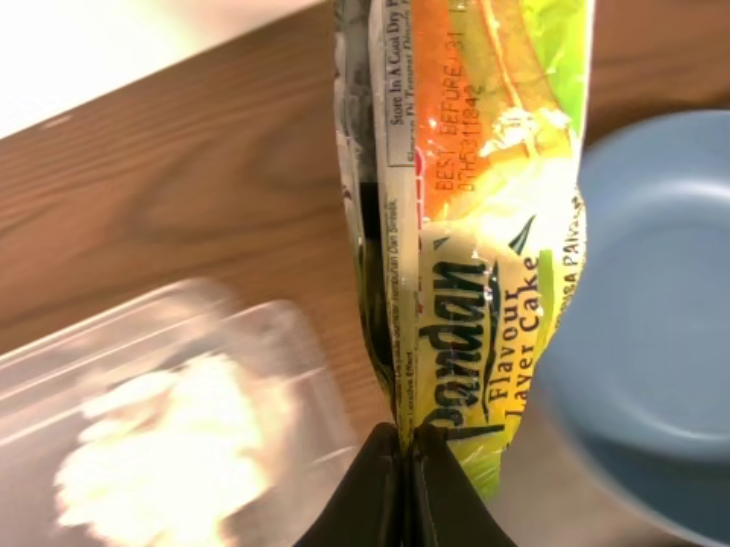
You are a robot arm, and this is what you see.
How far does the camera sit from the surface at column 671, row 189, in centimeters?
About 26.1 centimeters.

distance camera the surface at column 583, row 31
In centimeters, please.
Its depth is about 6.6 centimeters.

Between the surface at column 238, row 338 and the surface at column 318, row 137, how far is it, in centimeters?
Best guess: 13.4 centimeters.

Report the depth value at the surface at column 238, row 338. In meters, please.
The depth is 0.289 meters.

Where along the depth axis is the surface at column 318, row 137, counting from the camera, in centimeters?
Close to 31.7 centimeters.

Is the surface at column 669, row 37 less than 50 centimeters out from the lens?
yep

